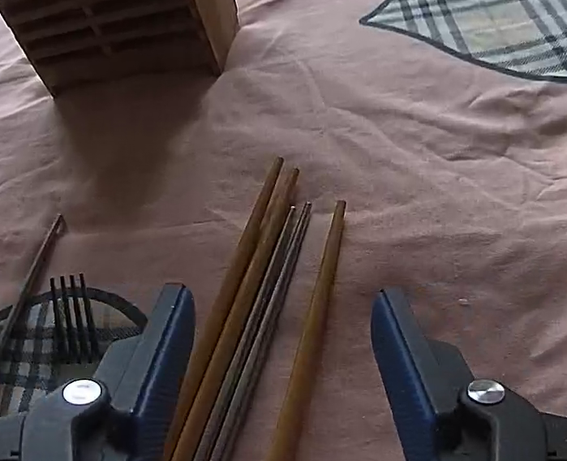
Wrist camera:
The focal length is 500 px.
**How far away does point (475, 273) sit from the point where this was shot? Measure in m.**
0.180 m

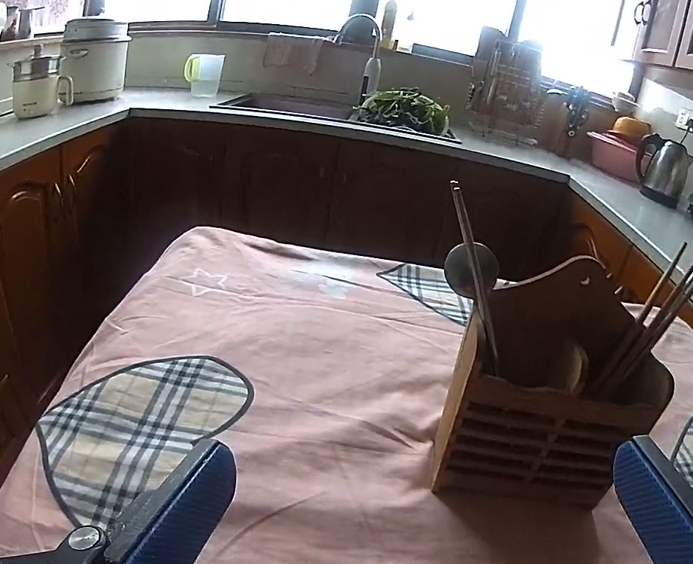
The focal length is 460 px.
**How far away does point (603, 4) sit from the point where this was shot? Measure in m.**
1.587 m

